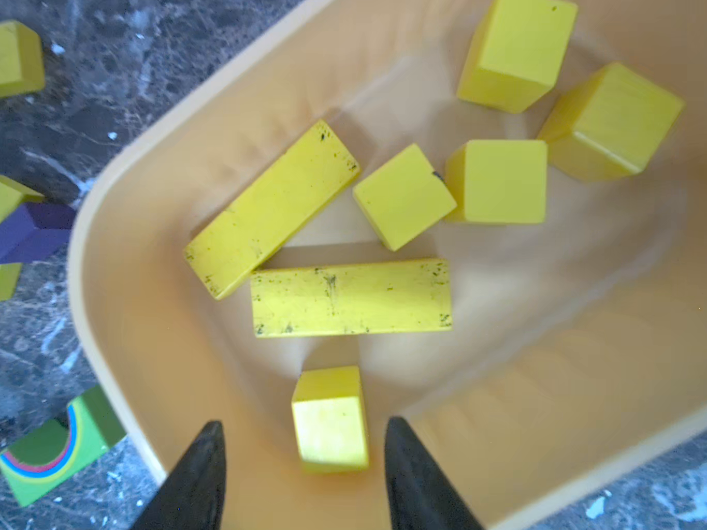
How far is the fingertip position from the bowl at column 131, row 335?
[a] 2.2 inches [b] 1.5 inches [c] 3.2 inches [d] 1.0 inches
[c] 3.2 inches

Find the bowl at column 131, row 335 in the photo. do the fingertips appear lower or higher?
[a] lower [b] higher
[a] lower

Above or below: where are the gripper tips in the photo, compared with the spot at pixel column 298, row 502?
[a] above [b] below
[a] above

